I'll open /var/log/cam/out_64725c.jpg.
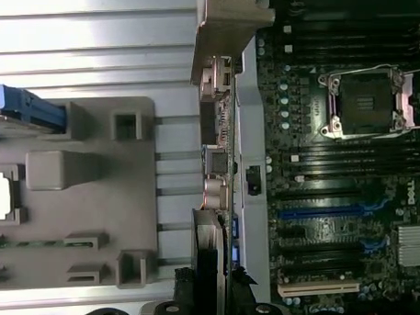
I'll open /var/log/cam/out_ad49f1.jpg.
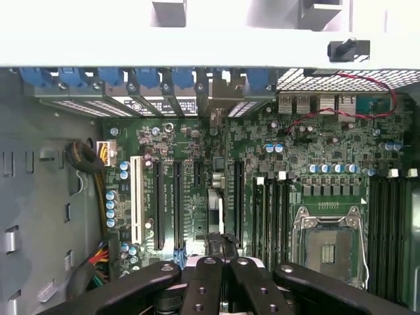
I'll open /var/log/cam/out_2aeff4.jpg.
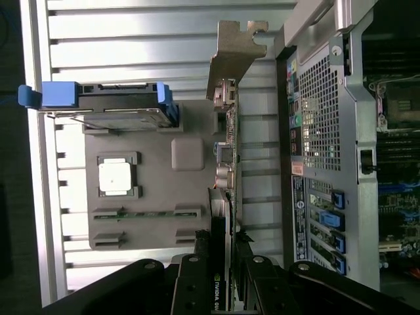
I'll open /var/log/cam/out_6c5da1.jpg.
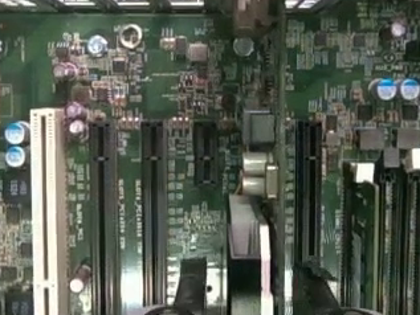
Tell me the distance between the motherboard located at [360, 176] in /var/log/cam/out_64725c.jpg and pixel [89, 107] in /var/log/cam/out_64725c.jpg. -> Just about 307 mm.
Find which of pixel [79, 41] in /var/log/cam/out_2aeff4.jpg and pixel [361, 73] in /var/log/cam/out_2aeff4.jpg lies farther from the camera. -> Pixel [79, 41] in /var/log/cam/out_2aeff4.jpg lies farther out.
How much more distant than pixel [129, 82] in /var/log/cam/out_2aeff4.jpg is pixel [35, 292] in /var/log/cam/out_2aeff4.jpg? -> Around 853 mm deeper.
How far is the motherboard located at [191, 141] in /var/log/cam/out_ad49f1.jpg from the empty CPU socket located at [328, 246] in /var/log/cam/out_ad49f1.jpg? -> Estimated: 182 mm.
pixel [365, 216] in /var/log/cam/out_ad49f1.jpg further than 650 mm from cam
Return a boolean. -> False
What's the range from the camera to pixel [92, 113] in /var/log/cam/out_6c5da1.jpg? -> Depth: 209 mm.
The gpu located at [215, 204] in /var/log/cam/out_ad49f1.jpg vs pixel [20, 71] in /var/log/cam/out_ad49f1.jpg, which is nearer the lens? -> Pretty sure it's pixel [20, 71] in /var/log/cam/out_ad49f1.jpg.
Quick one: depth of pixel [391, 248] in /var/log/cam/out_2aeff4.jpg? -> Pixel [391, 248] in /var/log/cam/out_2aeff4.jpg sits about 354 mm away.
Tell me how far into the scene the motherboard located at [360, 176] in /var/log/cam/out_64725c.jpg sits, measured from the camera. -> Estimated at 401 mm.
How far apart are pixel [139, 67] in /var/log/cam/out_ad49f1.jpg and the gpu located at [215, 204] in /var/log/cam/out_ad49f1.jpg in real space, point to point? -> Roughly 174 mm.
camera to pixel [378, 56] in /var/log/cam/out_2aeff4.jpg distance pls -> It's roughly 356 mm from the lens.
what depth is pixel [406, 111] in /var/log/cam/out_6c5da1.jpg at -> It's about 209 mm away.
